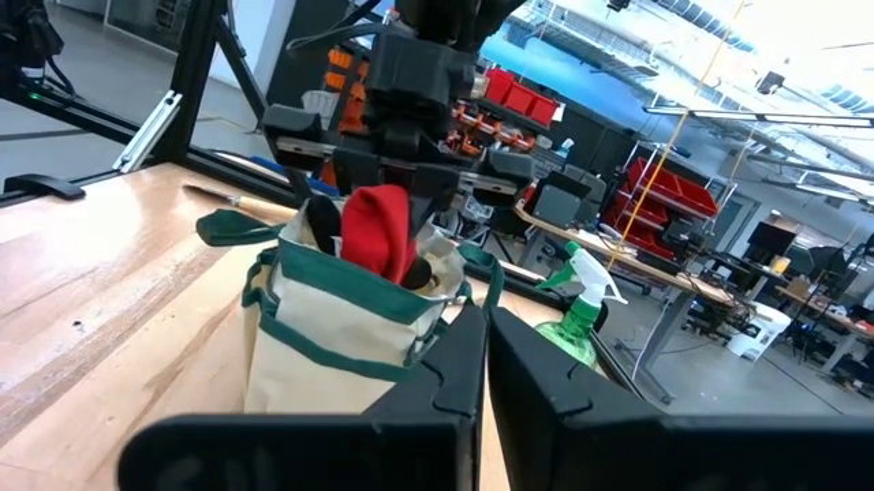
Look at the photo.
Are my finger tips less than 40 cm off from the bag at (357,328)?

Yes.

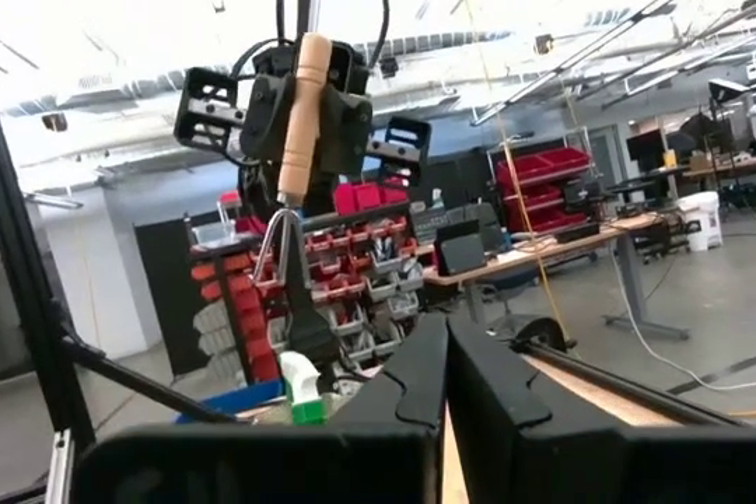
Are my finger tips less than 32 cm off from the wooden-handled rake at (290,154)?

Yes.

